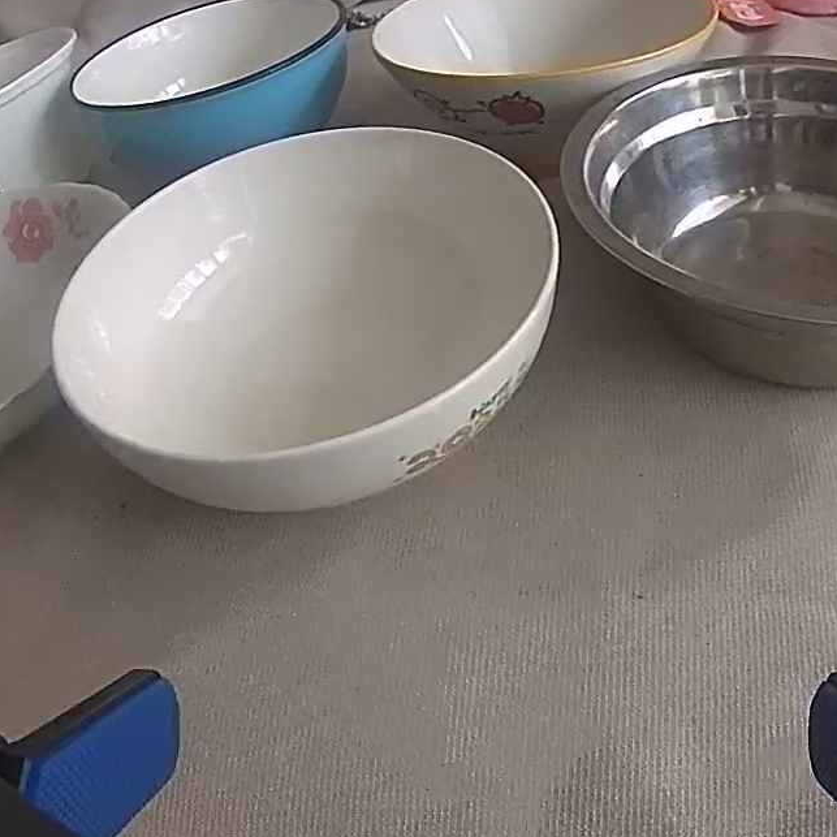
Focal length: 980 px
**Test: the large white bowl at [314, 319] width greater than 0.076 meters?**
yes

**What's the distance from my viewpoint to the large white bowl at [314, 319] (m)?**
Approximately 0.339 meters.

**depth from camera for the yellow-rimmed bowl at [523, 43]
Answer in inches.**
17.9 inches.

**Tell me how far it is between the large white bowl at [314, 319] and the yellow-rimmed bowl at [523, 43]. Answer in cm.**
It's about 20.9 centimeters.

